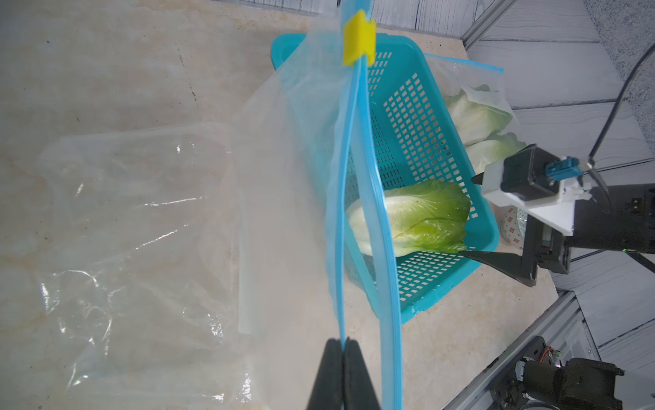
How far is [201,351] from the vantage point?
0.260 meters

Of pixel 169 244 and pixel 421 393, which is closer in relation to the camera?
pixel 169 244

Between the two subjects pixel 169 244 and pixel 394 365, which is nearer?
pixel 394 365

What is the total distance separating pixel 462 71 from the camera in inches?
22.07

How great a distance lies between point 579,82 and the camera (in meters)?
0.502

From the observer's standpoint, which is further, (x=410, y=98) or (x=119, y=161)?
(x=410, y=98)

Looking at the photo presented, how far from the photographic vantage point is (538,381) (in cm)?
41.0

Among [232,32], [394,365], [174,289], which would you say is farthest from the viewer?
[232,32]

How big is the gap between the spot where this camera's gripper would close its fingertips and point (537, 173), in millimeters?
202

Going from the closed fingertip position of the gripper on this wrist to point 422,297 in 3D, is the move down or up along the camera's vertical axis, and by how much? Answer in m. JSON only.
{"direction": "down", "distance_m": 0.040}

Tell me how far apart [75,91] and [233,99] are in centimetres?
16.6

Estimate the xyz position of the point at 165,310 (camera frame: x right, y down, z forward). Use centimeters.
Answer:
(-18.9, 9.7, 25.4)

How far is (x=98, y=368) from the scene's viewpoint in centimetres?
22.3

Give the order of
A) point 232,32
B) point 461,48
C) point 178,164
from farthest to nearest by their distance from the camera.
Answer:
point 461,48 > point 232,32 > point 178,164

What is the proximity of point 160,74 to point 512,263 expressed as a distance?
0.468 metres

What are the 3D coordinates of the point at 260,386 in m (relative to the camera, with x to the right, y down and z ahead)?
(-0.092, 0.191, 0.276)

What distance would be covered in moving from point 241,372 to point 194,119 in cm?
30.8

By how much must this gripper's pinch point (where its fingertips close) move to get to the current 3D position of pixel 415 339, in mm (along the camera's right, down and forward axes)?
(132, 139, 285)

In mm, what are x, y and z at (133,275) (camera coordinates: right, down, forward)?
(-220, 59, 248)

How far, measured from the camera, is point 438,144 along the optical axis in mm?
366

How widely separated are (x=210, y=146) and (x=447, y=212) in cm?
33.3

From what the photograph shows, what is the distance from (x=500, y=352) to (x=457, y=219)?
1.076 feet

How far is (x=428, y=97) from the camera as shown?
1.186ft

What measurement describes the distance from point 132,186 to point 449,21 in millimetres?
723

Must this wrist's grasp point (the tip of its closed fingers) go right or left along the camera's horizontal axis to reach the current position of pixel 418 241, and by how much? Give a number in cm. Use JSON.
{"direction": "right", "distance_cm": 10.9}

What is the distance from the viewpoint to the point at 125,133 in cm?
27.2

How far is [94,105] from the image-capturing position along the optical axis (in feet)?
0.871
